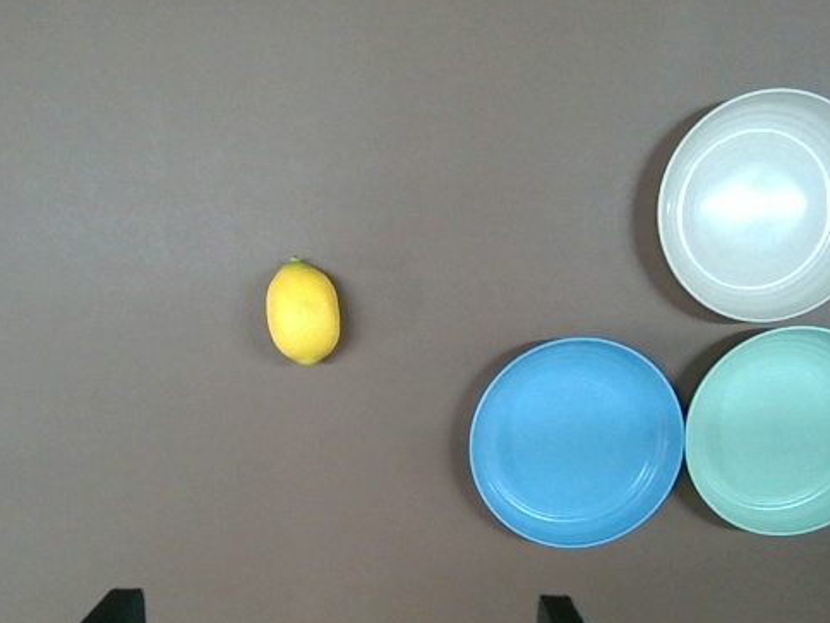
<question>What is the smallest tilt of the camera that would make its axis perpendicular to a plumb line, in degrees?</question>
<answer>85</answer>
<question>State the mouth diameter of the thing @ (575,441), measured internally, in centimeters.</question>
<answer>19</answer>
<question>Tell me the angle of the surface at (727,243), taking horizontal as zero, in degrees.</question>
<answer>1</answer>
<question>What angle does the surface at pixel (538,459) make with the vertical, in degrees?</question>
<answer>89</answer>
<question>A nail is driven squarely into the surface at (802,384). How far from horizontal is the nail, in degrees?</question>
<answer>88</answer>
